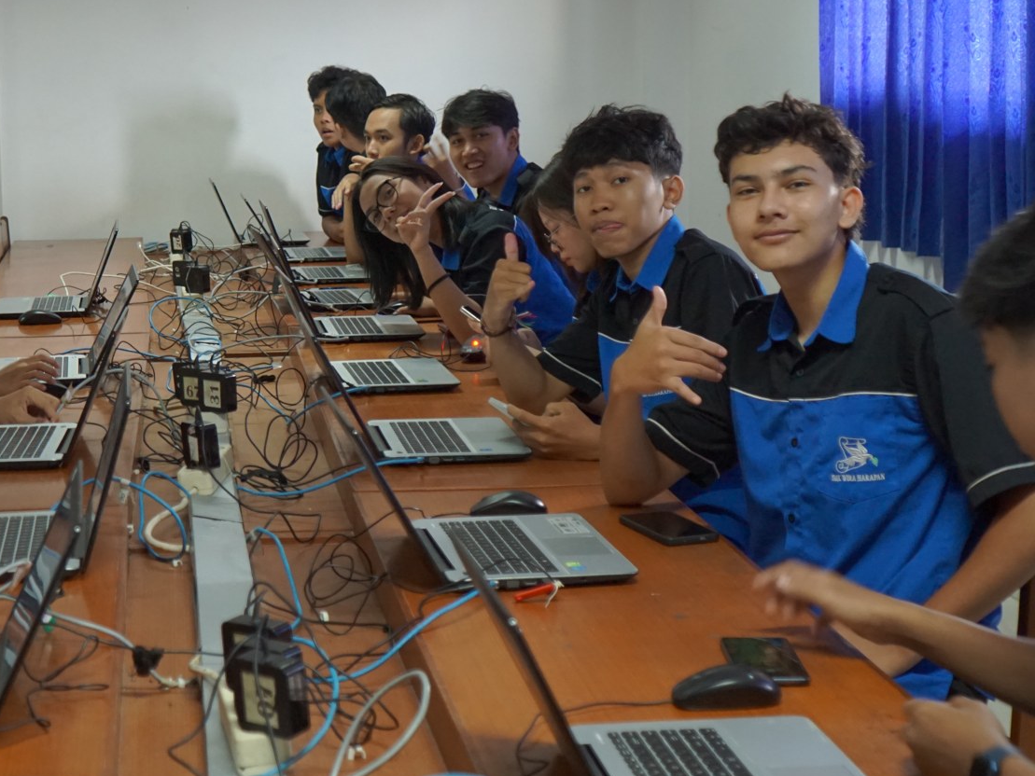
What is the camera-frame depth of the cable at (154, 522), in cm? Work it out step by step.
Opposite edges: (151, 471), (175, 565)
Real size across the line of sight ≈ 15.4 cm
Size in the image = √((175 − 151)² + (565 − 471)²) = 97 px
Focal length ≈ 1990 px
Depth = focal length × real size / size in the image = 1990 × 15.4 / 97 = 315.9 cm
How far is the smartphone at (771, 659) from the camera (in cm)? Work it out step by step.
Opposite edges: (721, 640), (809, 683)
Real size across the line of sight ≈ 11.2 cm
Size in the image = √((809 − 721)² + (683 − 640)²) = 98 px
Depth = focal length × real size / size in the image = 1990 × 11.2 / 98 = 227.4 cm
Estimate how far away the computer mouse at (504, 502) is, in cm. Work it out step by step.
Opposite edges: (470, 510), (547, 507)
Real size across the line of sight ≈ 11.8 cm
Size in the image = √((547 − 470)² + (510 − 507)²) = 77 px
Depth = focal length × real size / size in the image = 1990 × 11.8 / 77 = 305.0 cm
